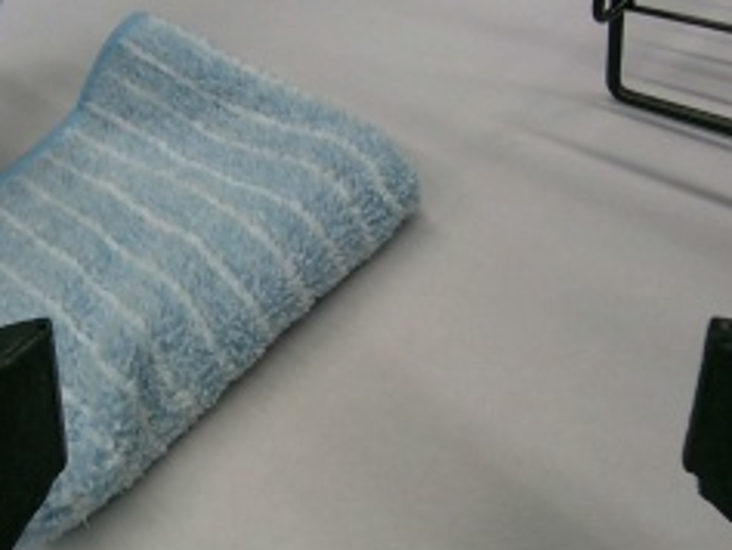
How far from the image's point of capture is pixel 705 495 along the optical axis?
0.092m

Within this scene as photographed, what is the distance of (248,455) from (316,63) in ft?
0.583

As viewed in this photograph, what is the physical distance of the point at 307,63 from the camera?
0.286 metres

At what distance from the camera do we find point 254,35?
1.021 feet

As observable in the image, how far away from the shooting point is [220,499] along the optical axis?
0.162 meters

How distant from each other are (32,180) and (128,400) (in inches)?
4.53

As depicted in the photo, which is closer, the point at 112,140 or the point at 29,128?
the point at 112,140

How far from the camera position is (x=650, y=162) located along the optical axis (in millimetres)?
208

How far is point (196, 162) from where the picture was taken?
0.218m

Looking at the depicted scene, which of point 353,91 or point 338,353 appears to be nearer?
point 338,353

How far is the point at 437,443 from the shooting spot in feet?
0.531

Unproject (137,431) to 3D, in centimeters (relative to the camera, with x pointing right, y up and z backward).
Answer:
(-5.7, -3.9, -16.2)

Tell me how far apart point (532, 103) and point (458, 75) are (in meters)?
0.033

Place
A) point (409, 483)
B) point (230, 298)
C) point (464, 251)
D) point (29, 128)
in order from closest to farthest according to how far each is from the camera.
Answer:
point (409, 483)
point (230, 298)
point (464, 251)
point (29, 128)

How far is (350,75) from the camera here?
27.2cm

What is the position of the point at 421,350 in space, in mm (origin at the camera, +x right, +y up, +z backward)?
(14, -20, -180)

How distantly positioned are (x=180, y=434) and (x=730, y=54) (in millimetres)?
212

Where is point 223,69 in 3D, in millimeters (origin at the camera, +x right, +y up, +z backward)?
(-50, 71, -231)

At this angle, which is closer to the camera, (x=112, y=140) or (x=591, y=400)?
(x=591, y=400)

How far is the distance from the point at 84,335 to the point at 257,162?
0.244ft

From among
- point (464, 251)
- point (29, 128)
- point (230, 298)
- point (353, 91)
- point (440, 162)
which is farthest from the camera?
point (29, 128)

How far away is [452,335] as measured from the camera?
0.594 feet

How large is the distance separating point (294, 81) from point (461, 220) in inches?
4.38
